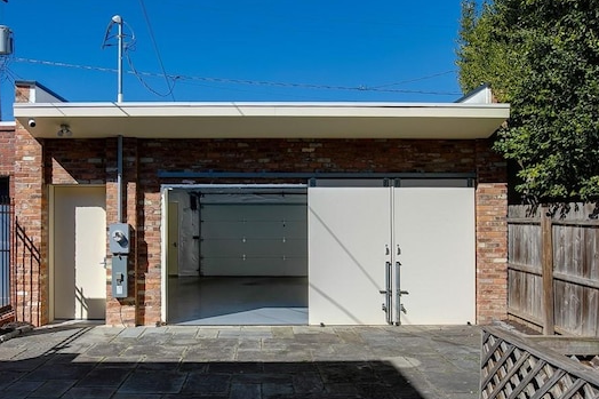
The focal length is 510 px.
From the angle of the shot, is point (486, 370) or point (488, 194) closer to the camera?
point (486, 370)

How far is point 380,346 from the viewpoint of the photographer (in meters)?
6.36

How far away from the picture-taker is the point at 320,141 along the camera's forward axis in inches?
298

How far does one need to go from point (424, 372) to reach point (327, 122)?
10.9 ft

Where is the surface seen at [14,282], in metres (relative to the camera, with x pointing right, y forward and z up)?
(-4.10, 7.16, -1.20)

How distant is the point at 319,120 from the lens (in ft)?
22.4

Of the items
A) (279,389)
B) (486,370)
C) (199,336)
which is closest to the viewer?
(486,370)

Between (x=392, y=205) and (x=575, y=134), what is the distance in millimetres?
2550

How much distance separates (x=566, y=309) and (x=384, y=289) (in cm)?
241

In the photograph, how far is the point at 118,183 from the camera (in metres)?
7.16

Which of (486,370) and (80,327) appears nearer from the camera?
(486,370)

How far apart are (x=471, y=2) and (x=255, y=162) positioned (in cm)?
1120

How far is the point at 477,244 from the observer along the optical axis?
25.1ft

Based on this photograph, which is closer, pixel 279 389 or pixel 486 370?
pixel 486 370

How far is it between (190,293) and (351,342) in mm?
5099

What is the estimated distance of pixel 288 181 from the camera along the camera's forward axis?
7510 mm

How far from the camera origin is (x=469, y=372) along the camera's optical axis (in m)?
5.37

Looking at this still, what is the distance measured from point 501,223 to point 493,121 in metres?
1.59

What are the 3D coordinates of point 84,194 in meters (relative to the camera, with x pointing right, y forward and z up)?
(-3.29, 7.65, 0.07)

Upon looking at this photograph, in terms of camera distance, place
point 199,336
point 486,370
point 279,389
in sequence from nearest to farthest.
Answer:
point 486,370, point 279,389, point 199,336

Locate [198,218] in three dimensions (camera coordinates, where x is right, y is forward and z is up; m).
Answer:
(-2.76, 13.79, -0.53)

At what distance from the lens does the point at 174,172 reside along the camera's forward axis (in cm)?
735

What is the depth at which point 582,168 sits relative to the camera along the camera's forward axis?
20.4ft
